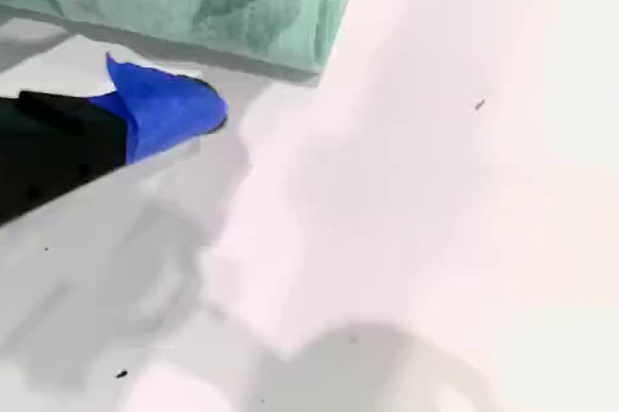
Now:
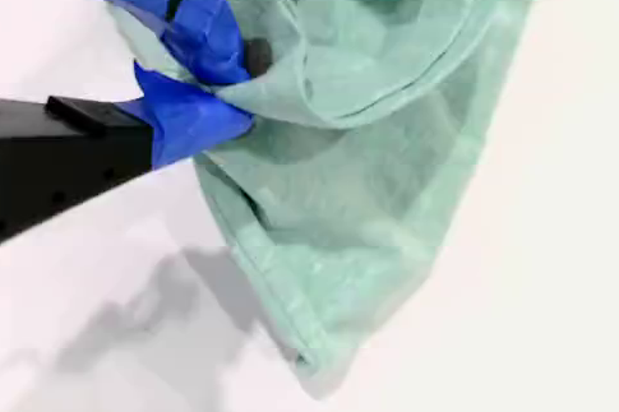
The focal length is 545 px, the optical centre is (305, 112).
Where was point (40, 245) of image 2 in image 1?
out of view
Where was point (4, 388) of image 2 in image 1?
out of view
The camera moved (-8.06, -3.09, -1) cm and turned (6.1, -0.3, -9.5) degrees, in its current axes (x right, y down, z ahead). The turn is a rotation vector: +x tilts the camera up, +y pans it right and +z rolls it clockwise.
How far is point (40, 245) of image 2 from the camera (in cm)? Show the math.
Match in image 1: out of view, so can't triangulate
Depth by eye ~ 22.3 cm
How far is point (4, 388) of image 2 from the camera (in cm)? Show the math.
Match in image 1: out of view, so can't triangulate
Depth by eye ~ 20.8 cm
